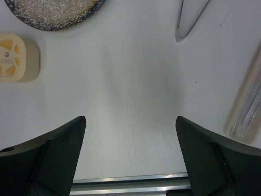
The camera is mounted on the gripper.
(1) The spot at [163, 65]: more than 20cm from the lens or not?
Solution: yes
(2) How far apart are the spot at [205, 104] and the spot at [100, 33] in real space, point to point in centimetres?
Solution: 26.7cm
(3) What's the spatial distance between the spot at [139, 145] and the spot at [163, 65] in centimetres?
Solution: 17.7cm
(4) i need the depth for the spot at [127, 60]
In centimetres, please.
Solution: 34.1cm
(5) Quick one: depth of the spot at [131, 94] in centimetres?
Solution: 34.4cm
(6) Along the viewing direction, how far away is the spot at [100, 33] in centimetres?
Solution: 34.6cm
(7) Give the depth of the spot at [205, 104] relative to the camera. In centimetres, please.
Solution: 32.4cm
